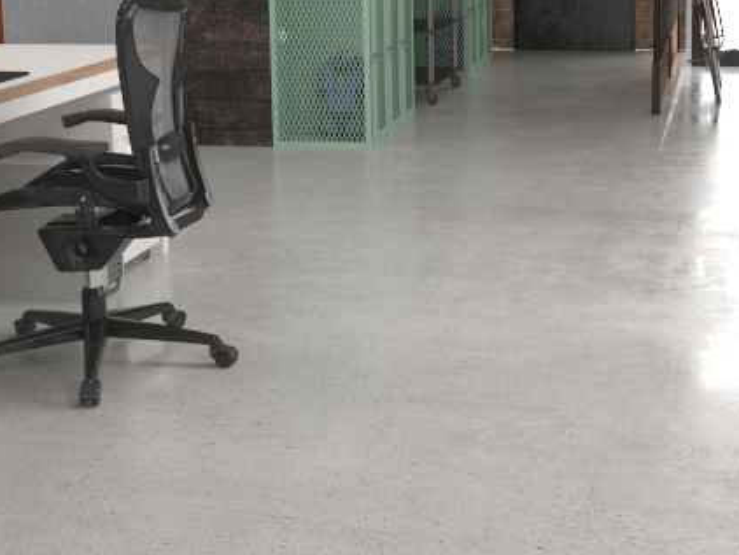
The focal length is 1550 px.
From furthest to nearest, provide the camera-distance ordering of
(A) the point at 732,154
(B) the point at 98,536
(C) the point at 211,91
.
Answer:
(C) the point at 211,91, (A) the point at 732,154, (B) the point at 98,536

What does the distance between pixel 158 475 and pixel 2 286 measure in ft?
5.81

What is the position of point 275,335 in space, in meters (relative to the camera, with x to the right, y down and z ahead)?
(-0.28, 0.17, 4.68)

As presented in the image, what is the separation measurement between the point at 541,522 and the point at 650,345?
1.33 metres

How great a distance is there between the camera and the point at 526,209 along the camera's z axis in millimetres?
6406

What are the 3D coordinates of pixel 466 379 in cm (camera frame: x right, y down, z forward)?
(26, 27, 423)

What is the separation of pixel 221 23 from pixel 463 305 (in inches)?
138

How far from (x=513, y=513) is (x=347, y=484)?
40cm

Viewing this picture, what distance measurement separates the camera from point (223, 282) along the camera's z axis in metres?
5.32

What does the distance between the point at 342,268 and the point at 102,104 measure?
1.01 metres

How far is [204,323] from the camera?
4.83 metres

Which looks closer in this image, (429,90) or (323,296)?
(323,296)

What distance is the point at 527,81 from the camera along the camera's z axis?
10.6 m

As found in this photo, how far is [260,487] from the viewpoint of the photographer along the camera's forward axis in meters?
3.51

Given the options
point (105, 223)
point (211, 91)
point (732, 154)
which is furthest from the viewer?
point (211, 91)

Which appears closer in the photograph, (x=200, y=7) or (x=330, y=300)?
(x=330, y=300)

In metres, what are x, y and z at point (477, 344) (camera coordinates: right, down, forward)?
(0.31, 0.19, 4.55)

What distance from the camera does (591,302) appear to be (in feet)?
16.3

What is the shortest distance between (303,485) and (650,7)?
31.4 ft

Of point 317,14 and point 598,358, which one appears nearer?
point 598,358

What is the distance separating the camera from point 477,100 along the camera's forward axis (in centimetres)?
969

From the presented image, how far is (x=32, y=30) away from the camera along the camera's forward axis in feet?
26.9

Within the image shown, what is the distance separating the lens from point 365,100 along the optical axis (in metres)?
7.92
